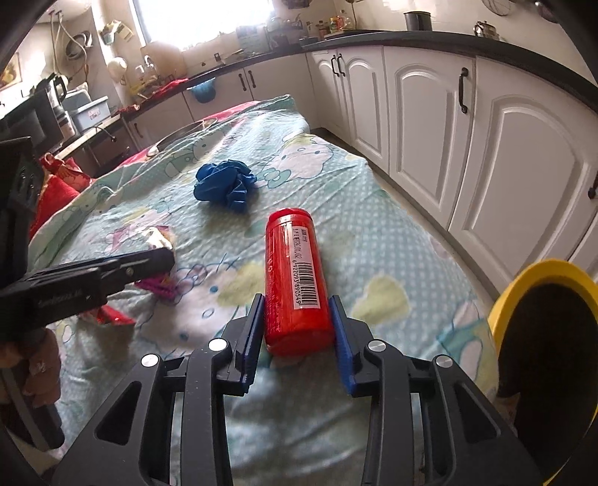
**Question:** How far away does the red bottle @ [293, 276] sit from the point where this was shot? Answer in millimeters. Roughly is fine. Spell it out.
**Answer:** One hundred ten millimetres

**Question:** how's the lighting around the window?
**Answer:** the window is blown out to bright white by the daylight coming in.

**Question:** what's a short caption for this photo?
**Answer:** gripper reaching for a container in a kitchen

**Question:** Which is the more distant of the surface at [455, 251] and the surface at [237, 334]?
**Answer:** The surface at [455, 251]

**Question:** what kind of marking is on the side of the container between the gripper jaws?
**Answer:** a barcode on a white label

